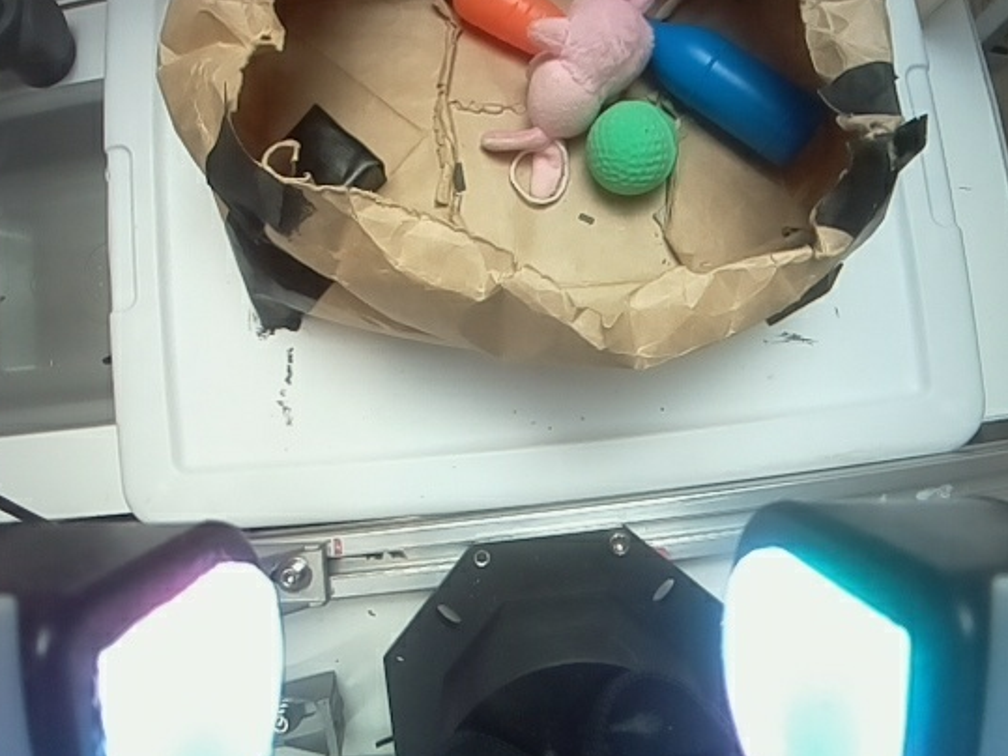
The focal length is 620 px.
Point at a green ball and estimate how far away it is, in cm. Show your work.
Location: (633, 135)
Edge pixels: (631, 101), (631, 193)
Size in the image = 193 - 101 = 92 px
Actual size ≈ 3.9 cm
Distance from the camera = focal length * actual size / size in the image = 620 * 3.9 / 92 = 26.3 cm
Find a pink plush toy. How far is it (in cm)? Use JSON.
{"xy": [595, 51], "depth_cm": 26.4}
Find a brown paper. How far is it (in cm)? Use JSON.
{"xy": [363, 60], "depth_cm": 30.8}
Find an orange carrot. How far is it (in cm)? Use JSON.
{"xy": [496, 0], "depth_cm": 28.7}
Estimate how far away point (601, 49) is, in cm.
26.4
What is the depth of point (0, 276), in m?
0.31
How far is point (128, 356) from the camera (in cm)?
29.9
